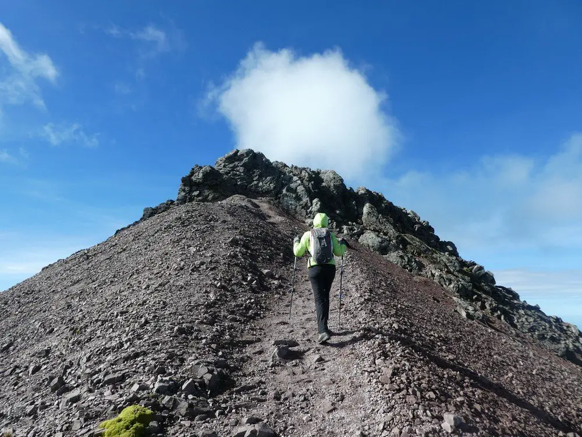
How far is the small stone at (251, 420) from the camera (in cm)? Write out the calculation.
Opposite edges: (241, 422), (261, 419)
True size ≈ 39.7 cm
Size in pixels = √((261 − 241)² + (422 − 419)²) = 20 px
Focal length ≈ 370 px
Depth = focal length × true size / size in pixels = 370 × 39.7 / 20 = 734.5 cm
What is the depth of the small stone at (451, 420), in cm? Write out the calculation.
Opposite edges: (443, 414), (461, 423)
True size ≈ 35.7 cm
Size in pixels = √((461 − 443)² + (423 − 414)²) = 20 px
Depth = focal length × true size / size in pixels = 370 × 35.7 / 20 = 660.5 cm
